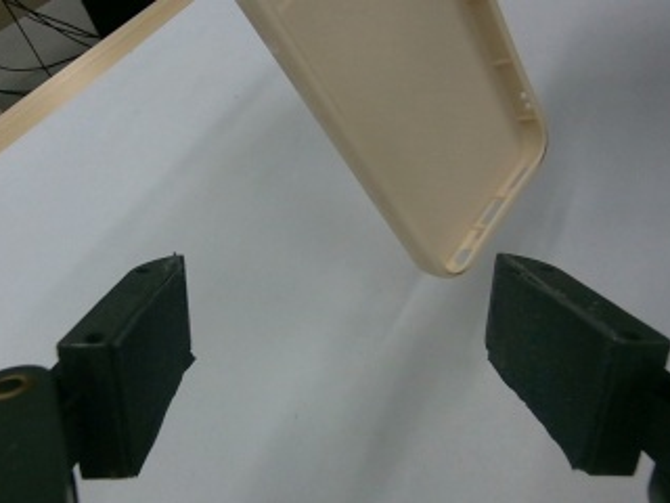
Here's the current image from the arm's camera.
How far does the surface at (616,395) lie from the point of view of this shot? Report lengths in cm. 7.1 cm
Distance of the surface at (346,133) from camera < 30 cm? yep
Distance from camera to the surface at (400,340): does it exceed 9 cm? yep
Say which is more distant from the camera: the surface at (595,126) or the surface at (222,403). the surface at (595,126)
What depth does the camera see the surface at (352,181) at? Report lengths in cm. 27.6 cm
Report the depth value at the surface at (149,221). Report lengths in cm. 27.3 cm
Checking: how far is the surface at (346,133) from the surface at (149,221)? Report lengths in cm. 17.6 cm
